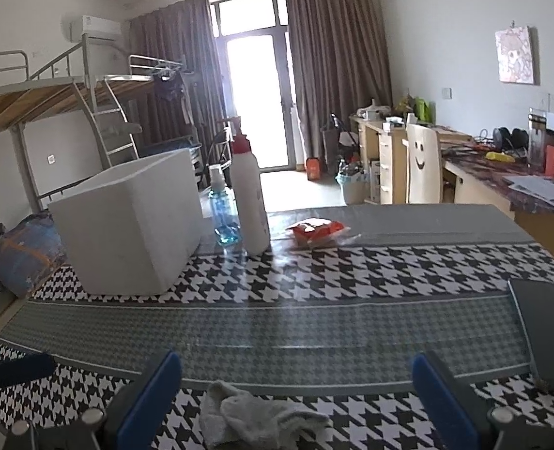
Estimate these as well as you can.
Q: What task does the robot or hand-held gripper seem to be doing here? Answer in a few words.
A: Picking up the cloth
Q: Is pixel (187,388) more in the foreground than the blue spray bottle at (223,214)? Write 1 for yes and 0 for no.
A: 1
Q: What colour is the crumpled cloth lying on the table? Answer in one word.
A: Grey
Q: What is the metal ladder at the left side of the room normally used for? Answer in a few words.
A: Climbing to the upper bunk
